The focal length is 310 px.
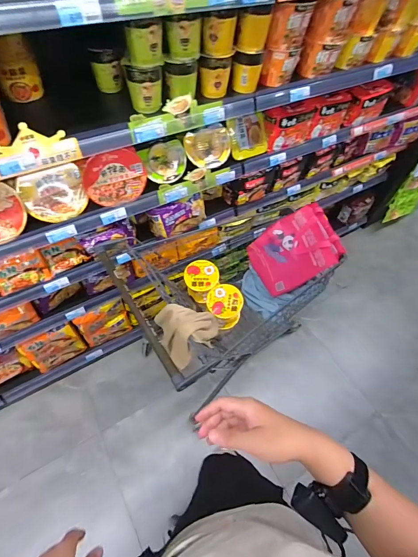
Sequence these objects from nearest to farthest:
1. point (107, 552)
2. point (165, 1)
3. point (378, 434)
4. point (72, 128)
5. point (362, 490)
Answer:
1. point (362, 490)
2. point (165, 1)
3. point (72, 128)
4. point (107, 552)
5. point (378, 434)

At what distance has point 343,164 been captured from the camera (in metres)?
1.56

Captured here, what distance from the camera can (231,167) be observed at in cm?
112.0

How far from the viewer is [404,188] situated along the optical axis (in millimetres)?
2010

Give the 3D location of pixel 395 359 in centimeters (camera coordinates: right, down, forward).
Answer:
(101.9, 43.1, 171.0)

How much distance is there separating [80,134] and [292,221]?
815 mm

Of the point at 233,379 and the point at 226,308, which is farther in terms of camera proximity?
the point at 233,379

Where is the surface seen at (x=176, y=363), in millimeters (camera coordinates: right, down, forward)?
(-93, 242, 901)

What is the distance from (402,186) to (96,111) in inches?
77.46

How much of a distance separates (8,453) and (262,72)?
1.89 m

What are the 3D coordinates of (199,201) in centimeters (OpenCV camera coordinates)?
(-3.7, -30.1, 115.8)

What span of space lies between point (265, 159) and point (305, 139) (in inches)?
7.82

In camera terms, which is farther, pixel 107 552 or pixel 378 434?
pixel 378 434

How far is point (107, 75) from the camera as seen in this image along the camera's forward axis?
0.84 meters

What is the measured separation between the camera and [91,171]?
0.87m

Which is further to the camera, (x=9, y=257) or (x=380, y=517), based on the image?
(x=9, y=257)

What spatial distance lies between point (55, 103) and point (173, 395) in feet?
4.20

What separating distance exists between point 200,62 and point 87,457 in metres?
1.61

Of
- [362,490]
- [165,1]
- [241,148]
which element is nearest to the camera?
[362,490]

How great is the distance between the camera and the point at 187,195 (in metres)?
1.09

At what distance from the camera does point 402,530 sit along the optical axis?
1.240ft

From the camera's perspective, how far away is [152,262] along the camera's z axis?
4.236 feet

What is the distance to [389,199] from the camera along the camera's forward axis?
2.08 meters
